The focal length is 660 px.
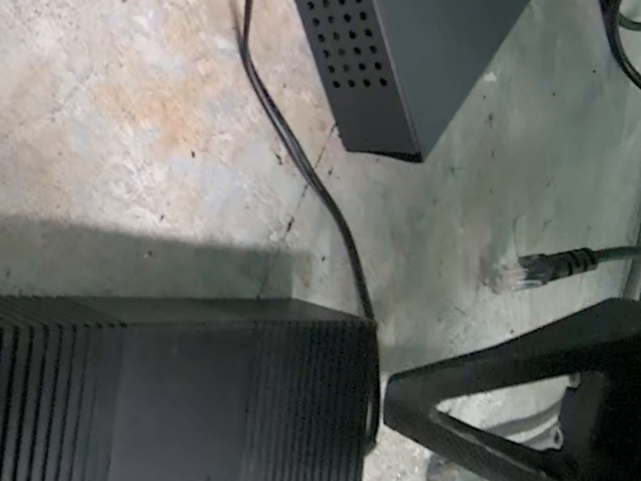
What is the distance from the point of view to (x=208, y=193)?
175mm

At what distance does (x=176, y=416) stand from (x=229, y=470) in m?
0.02

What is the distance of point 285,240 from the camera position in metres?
0.21

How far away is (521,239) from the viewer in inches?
14.13

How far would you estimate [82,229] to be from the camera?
14.2 centimetres

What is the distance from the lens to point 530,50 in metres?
0.35

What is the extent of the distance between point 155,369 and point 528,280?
0.749 ft

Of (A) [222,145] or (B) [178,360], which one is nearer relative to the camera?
(B) [178,360]

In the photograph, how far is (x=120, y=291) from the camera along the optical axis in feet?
0.50

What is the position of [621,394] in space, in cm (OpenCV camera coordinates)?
(8.1, 4.0, 23.9)

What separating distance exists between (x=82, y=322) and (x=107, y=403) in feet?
0.05

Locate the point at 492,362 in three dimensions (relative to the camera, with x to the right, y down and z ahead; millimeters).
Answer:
(46, 33, 230)

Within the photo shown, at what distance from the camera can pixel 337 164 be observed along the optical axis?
22.5 centimetres

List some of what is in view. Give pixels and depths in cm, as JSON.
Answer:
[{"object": "switch", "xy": [95, 444], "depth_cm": 11.7}]

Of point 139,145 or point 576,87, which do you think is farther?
point 576,87

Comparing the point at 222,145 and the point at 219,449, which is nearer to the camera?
the point at 219,449

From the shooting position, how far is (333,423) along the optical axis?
0.18 m

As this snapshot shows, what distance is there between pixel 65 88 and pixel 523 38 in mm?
260
